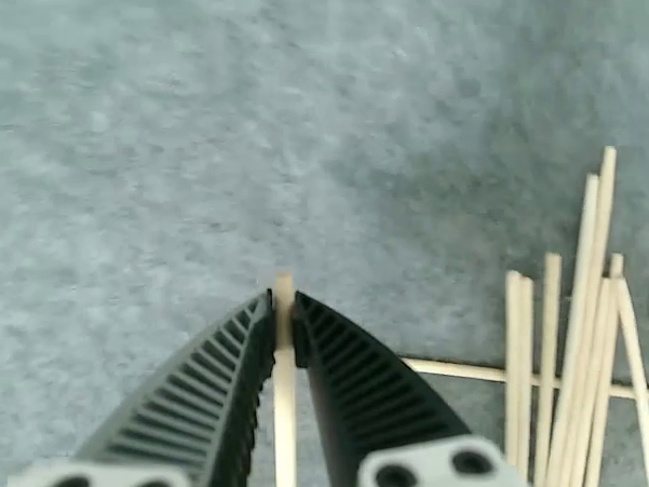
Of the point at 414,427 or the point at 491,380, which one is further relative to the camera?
the point at 491,380

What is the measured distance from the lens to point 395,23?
0.617 ft

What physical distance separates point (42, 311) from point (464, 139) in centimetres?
19.3

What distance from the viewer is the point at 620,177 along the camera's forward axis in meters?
0.210

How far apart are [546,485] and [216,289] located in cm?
19.1

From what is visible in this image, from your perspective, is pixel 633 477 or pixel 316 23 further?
pixel 633 477

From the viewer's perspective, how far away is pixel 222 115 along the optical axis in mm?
193

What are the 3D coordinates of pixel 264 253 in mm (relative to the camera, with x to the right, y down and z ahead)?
(-26, 4, 209)

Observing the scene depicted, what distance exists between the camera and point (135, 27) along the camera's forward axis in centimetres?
18.3

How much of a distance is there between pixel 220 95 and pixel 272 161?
32 mm

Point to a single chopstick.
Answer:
(284, 406)

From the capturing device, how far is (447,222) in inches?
8.28

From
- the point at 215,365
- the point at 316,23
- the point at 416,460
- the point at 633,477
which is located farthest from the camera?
the point at 633,477

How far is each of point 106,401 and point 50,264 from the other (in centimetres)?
6.8

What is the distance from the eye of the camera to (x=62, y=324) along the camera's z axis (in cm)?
21.3

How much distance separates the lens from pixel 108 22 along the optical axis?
0.182 metres

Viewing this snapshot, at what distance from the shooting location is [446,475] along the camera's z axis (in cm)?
7.1

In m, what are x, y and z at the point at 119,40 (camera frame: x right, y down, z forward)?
(-0.076, -0.076, 0.184)
